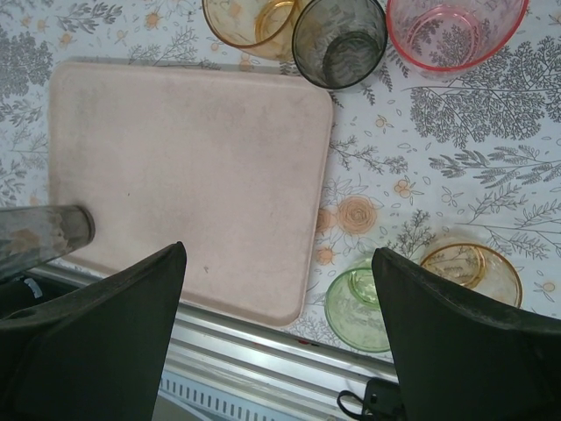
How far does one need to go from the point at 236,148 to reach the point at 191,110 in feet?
0.235

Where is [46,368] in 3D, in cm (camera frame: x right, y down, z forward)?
(-4.3, 2.9, 6.2)

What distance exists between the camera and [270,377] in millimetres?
413

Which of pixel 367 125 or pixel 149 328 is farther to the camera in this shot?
pixel 367 125

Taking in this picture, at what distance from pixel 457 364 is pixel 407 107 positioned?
0.286 metres

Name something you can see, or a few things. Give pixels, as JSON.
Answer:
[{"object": "grey glass", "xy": [340, 42]}]

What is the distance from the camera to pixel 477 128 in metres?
0.304

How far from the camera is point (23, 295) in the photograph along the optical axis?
497mm

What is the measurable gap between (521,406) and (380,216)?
28.7 centimetres

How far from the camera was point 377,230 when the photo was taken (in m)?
0.345

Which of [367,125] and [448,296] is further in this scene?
[367,125]

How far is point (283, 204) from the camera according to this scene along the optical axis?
0.372 meters

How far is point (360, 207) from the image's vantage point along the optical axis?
348 millimetres

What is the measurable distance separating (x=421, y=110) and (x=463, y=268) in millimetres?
153

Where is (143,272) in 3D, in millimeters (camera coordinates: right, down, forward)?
(-43, 20, 108)

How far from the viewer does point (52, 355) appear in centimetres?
6.4

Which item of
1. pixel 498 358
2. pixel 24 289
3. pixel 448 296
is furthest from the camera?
pixel 24 289

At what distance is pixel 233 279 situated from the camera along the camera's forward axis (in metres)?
0.406
